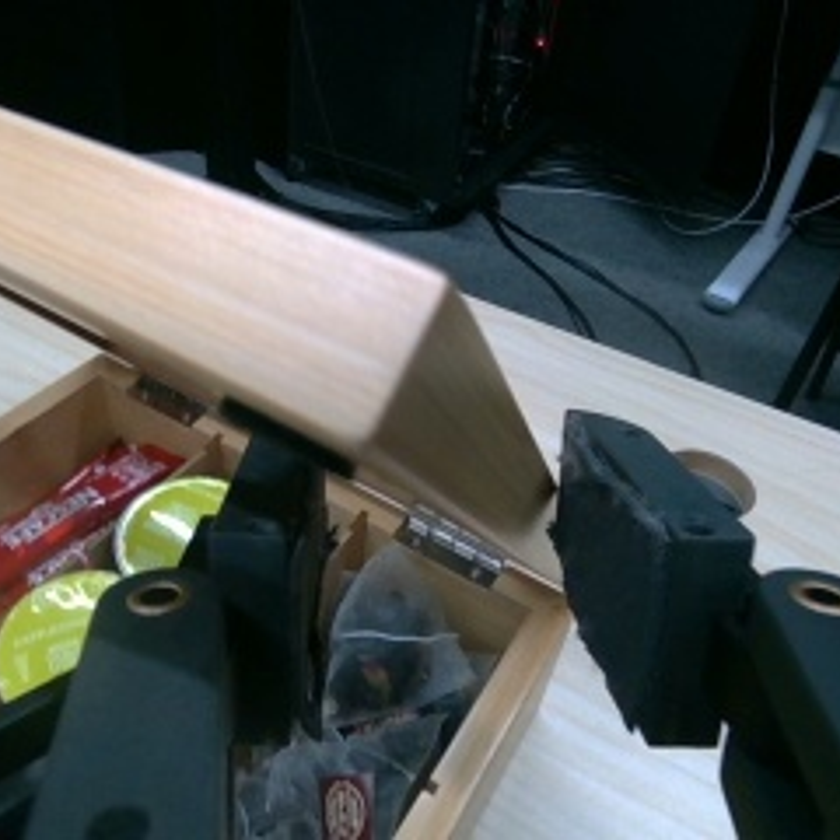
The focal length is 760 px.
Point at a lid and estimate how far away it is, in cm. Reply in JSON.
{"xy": [250, 306], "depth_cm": 5.8}
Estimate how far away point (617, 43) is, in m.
1.790
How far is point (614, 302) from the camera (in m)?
1.662
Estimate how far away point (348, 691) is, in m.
0.239
